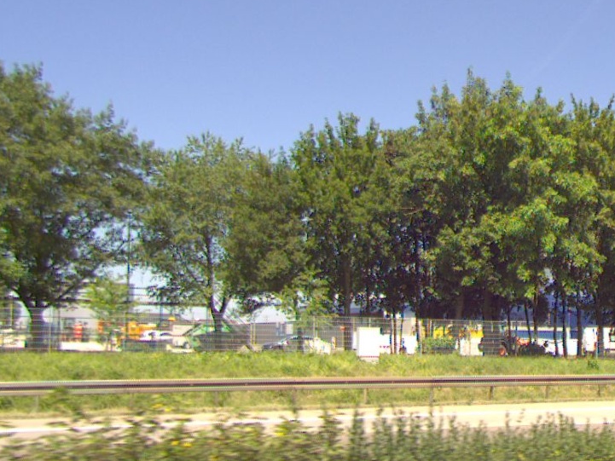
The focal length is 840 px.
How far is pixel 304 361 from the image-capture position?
1102 inches

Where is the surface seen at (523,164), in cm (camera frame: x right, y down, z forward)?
(993, -304, 3849)

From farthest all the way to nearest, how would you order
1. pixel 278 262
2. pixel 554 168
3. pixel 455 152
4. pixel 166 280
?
pixel 166 280, pixel 278 262, pixel 455 152, pixel 554 168

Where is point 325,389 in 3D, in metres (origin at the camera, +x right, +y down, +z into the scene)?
(0.53, 4.56, 25.31)

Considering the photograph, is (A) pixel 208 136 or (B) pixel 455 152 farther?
(A) pixel 208 136

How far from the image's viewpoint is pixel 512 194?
40.0m

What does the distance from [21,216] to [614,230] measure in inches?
1220

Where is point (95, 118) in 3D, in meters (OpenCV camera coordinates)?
(-11.58, -5.95, 52.83)

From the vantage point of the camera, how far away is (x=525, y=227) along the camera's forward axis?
125 ft

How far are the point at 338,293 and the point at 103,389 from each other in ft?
97.0

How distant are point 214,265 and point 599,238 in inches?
926

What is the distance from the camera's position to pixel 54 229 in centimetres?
5361

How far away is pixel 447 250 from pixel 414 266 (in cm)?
929

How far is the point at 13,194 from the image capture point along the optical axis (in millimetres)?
46272

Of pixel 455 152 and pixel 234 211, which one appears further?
pixel 234 211

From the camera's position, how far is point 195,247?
193 feet

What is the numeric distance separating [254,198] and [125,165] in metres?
8.21

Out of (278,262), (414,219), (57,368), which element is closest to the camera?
(57,368)

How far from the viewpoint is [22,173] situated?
47706 mm

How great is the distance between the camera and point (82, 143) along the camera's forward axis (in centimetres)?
5298

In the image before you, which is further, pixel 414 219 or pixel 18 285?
pixel 18 285

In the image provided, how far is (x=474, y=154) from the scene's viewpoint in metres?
40.4

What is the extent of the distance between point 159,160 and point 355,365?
30.1m
